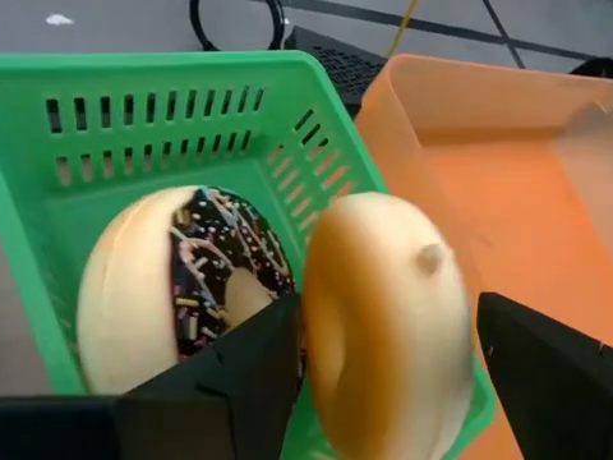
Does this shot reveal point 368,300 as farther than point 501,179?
No

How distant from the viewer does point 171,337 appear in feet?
0.322

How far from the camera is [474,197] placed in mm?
262

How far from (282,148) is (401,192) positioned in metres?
0.058

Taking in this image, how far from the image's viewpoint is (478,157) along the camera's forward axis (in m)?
0.277

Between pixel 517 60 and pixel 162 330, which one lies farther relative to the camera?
pixel 517 60

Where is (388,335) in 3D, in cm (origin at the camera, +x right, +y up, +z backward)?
(1.7, -2.2, -8.3)

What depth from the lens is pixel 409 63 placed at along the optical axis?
173 mm

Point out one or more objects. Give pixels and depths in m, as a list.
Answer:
- green basket (15,114): 0.123 m
- orange bin (577,205): 0.316 m

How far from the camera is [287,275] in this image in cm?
14.1

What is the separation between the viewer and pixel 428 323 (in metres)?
0.082

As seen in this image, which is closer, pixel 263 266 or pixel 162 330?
pixel 162 330

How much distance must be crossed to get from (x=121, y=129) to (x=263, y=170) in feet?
0.212

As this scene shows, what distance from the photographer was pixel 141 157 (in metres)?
0.165

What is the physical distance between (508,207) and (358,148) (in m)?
0.169

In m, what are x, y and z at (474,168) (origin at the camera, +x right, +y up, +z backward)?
(0.115, 0.042, -0.272)

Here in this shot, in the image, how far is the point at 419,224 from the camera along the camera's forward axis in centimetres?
9.4

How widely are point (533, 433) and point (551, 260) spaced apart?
0.765 feet
